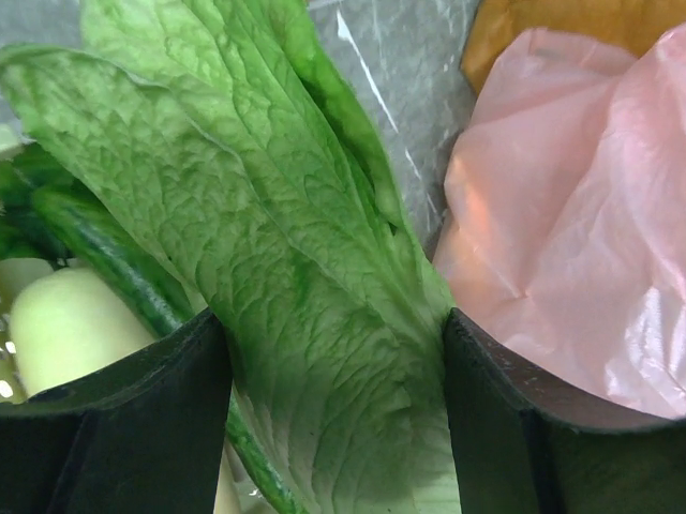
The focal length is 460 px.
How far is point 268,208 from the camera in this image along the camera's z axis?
115 mm

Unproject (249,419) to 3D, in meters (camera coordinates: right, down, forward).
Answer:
(-0.026, 0.046, 0.132)

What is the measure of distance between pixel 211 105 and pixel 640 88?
0.226 meters

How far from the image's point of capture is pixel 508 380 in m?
0.085

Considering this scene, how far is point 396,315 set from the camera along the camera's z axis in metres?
0.116

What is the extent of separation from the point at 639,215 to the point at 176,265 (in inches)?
8.75

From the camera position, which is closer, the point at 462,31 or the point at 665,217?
the point at 665,217

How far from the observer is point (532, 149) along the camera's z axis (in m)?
0.303

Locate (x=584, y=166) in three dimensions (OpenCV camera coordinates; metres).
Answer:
(0.146, -0.055, 0.272)

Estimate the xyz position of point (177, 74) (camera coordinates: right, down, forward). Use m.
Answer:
(-0.040, -0.044, 0.113)

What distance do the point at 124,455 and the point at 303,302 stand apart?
0.172 feet

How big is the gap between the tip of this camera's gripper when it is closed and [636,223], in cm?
17.3

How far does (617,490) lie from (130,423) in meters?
0.069

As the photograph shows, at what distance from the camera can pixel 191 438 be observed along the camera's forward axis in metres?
0.100

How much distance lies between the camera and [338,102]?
0.405ft

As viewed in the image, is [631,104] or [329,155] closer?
[329,155]

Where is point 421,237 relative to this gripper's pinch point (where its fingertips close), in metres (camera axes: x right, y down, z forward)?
(0.063, -0.034, 0.222)

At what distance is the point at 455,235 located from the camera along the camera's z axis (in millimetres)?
355

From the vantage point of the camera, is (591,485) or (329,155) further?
(329,155)

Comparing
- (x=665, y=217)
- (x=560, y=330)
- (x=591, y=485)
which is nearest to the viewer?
(x=591, y=485)

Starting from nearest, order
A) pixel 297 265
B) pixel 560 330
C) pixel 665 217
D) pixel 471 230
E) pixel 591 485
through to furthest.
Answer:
1. pixel 591 485
2. pixel 297 265
3. pixel 665 217
4. pixel 560 330
5. pixel 471 230

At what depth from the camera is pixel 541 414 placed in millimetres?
65

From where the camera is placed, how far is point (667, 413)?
0.715 ft

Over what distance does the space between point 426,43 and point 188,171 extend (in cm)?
32.1

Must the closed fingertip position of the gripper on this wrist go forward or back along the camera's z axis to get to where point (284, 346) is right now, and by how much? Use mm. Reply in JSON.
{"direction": "back", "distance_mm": 32}

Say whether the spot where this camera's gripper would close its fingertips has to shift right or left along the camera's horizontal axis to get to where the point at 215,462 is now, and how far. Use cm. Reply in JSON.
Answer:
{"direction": "left", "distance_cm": 3.3}
